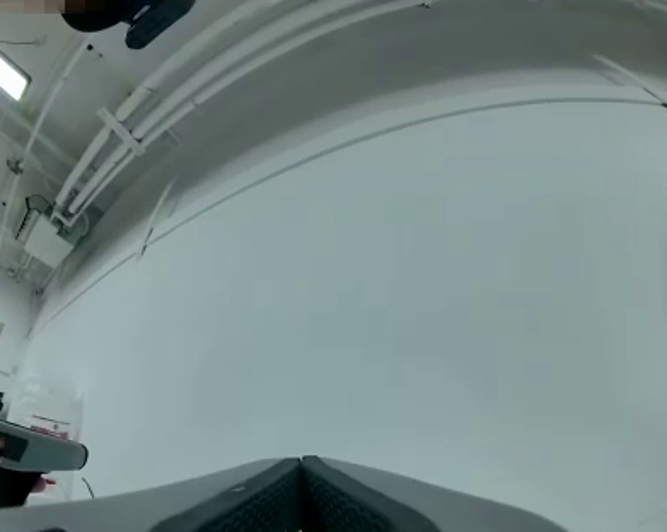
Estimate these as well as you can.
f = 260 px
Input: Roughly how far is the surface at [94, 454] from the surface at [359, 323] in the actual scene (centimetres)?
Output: 108.1 centimetres
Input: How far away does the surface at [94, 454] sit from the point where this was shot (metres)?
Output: 0.541 metres
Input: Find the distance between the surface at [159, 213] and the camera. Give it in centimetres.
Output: 153.2 centimetres
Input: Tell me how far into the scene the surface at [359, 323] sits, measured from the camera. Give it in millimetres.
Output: 501 millimetres
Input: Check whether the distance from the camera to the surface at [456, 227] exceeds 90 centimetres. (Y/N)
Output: N
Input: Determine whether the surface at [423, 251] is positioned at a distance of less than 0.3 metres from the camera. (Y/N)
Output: N
